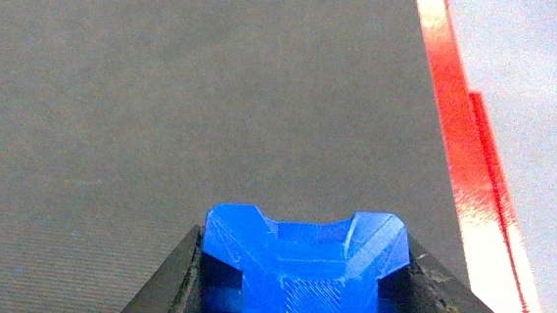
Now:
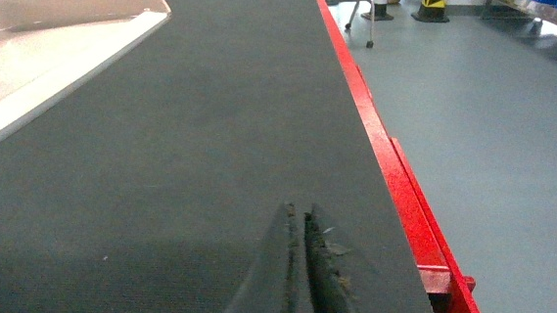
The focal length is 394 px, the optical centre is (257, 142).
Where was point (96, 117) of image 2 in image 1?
[26, 37]
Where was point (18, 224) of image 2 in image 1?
out of view
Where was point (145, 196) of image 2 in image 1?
[72, 204]
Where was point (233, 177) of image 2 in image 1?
[210, 170]
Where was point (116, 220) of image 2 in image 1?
[23, 254]
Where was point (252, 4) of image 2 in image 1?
out of view
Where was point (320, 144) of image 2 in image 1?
[354, 102]
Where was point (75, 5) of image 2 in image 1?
out of view
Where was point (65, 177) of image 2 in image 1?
out of view
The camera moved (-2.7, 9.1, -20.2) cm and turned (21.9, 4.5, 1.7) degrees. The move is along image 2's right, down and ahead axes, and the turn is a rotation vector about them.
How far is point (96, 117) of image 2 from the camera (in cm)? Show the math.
Match in image 1: (26, 37)
Lens distortion: small
Without the rotation = (26, 37) rotated by (-21.9, -4.5, -1.7) degrees = (-12, 196)
Disparity in x = -12 - 96 = -108 px
Pixels from centre = -12 - 257 = -269 px
Depth = (focal length * move right - pixels from centre * move ahead) / disparity = (394 * (-2.7) - (-269) * (-20.2)) / (-108) = (-1063.8 - 5433.8) / (-108) = -6497.6 / (-108) = 60.2 cm
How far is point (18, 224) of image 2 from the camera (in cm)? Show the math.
Match in image 1: out of view, so can't triangulate
Depth ≈ 40.1 cm
